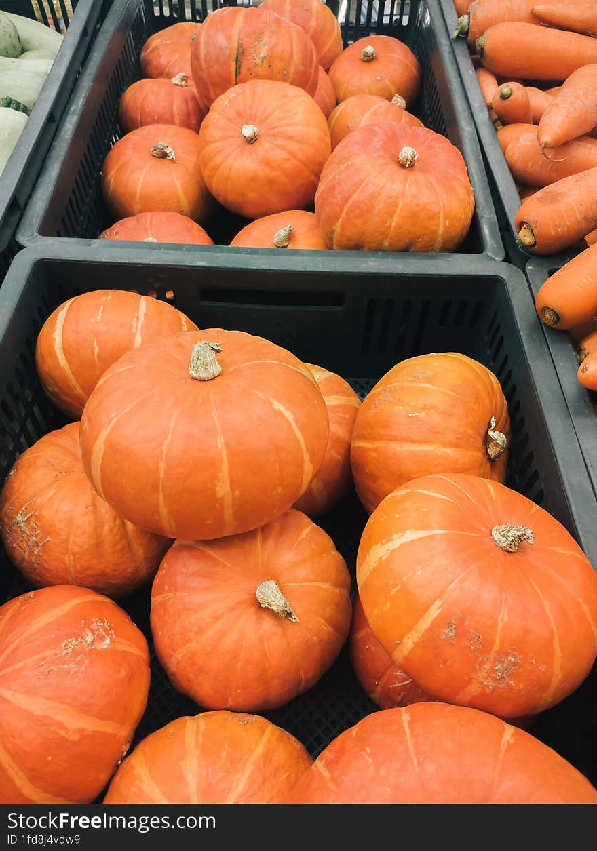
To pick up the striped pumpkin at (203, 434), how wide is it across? 195 mm.
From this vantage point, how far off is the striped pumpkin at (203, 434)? 627 mm.
